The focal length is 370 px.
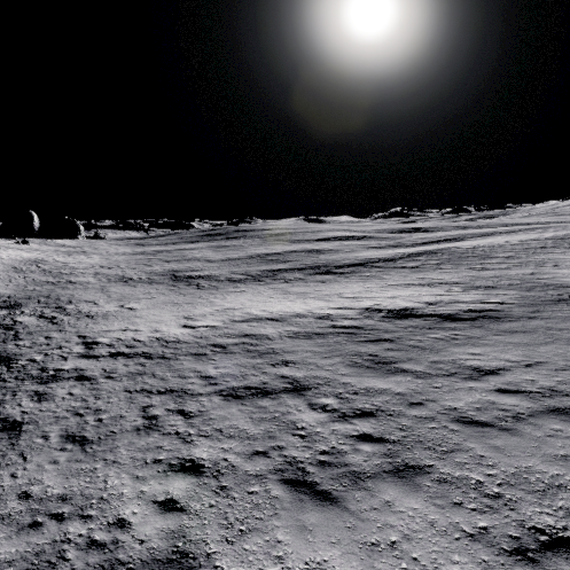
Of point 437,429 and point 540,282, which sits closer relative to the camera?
point 437,429

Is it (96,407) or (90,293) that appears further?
(90,293)

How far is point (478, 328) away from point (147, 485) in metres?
12.9

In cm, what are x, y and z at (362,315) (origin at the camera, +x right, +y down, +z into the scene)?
(375, 157, 1844)

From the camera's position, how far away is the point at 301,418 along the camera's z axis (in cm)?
880

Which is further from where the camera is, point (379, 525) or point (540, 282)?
point (540, 282)

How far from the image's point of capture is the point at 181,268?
1614 inches

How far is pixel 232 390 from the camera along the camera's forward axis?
10613mm

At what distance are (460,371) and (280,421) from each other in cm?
562

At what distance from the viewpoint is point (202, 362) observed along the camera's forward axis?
13.1 m

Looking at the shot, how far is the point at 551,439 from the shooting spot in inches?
293

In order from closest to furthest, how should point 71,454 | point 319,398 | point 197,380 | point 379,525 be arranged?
point 379,525 → point 71,454 → point 319,398 → point 197,380

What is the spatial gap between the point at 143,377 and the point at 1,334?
13242 millimetres

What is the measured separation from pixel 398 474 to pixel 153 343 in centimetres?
1221

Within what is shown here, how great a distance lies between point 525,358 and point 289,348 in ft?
24.5

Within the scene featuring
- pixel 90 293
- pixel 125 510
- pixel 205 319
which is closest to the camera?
pixel 125 510

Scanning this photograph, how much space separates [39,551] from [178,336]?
459 inches

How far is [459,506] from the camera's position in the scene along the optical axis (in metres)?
5.85

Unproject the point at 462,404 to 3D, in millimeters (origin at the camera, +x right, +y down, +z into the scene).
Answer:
(4170, 2859, 9037)

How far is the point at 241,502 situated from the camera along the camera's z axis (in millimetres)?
6117

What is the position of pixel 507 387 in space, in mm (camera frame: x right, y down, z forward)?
(5547, 2601, 9699)

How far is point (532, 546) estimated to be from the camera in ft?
16.8

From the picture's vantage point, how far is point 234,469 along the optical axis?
276 inches
